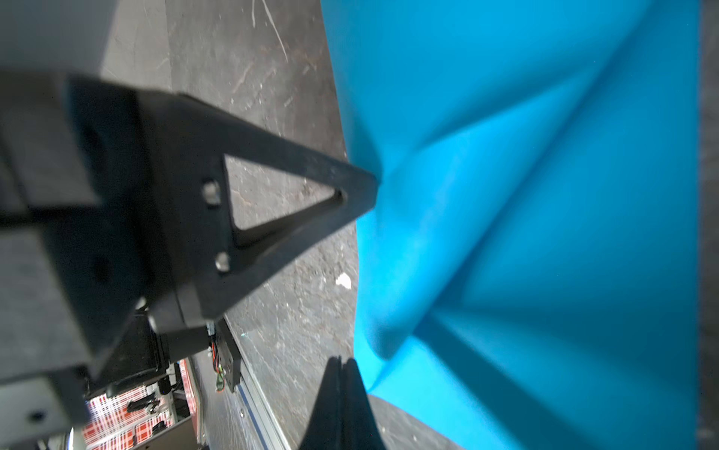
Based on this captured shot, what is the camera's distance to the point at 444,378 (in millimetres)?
97

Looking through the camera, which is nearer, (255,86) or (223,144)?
(223,144)

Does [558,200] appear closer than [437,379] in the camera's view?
Yes

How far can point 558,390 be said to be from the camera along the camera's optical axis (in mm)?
70

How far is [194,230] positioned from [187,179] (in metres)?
0.01

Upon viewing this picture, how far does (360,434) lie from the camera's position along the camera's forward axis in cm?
6.0

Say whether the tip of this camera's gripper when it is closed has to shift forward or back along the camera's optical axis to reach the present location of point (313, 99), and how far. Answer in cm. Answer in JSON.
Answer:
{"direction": "forward", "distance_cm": 4.5}

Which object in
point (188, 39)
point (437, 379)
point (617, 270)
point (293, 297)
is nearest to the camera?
point (617, 270)

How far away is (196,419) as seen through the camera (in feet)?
2.10

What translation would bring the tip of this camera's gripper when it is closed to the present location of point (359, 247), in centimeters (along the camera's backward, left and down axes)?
(-2.9, -0.8, -4.0)

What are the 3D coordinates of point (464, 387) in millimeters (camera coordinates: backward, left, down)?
(-92, -44, 55)

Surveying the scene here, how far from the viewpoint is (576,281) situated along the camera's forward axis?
0.210 feet

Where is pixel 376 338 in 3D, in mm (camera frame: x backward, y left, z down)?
(-110, -14, 46)

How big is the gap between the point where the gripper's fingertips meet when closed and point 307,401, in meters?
0.13

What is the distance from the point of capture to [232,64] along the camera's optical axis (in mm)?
218

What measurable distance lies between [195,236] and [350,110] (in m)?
0.08

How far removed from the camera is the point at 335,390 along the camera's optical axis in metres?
0.07

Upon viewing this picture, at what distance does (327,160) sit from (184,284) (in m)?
0.06

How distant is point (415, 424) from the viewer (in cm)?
11.3

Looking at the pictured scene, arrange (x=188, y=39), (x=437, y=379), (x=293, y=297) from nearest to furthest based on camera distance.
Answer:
1. (x=437, y=379)
2. (x=293, y=297)
3. (x=188, y=39)

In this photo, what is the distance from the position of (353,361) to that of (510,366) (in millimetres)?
50

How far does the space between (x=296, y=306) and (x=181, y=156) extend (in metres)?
0.14

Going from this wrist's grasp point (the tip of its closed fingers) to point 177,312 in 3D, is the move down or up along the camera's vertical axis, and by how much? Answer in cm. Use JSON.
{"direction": "up", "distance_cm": 2.5}

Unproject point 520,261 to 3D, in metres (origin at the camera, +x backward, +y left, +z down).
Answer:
(-0.073, -0.051, 0.010)

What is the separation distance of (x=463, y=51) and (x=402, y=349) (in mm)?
105

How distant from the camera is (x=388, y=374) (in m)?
0.12
